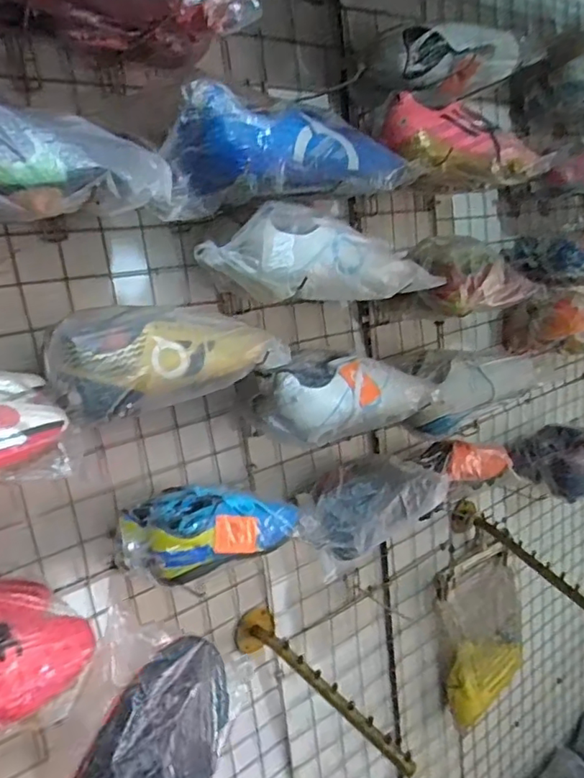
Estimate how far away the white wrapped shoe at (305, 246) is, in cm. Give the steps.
Edge pixels: (195, 247), (444, 281)
Actual span across the view ~ 29.6 cm
Span in the image = sqrt((444 - 195)**2 + (281 - 247)**2) = 251 px
Focal length ~ 550 px
Distance from the camera = focal length * actual span / span in the image = 550 * 29.6 / 251 = 64.9 cm
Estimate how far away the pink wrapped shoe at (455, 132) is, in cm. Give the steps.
Edge pixels: (393, 96), (532, 178)
Actual span across the view ~ 22.5 cm
Span in the image = sqrt((532 - 393)**2 + (178 - 96)**2) = 161 px
Distance from the camera = focal length * actual span / span in the image = 550 * 22.5 / 161 = 76.9 cm
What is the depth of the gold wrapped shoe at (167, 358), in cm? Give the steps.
Edge pixels: (52, 390), (280, 340)
Actual span across the view ~ 24.0 cm
Span in the image = sqrt((280 - 52)**2 + (390 - 340)**2) = 233 px
Distance from the camera = focal length * actual span / span in the image = 550 * 24.0 / 233 = 56.7 cm
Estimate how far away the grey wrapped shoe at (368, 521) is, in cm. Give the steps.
Edge pixels: (322, 564), (447, 477)
Actual span across the view ~ 22.1 cm
Span in the image = sqrt((447 - 322)**2 + (564 - 477)**2) = 152 px
Distance from the camera = focal length * actual span / span in the image = 550 * 22.1 / 152 = 80.0 cm
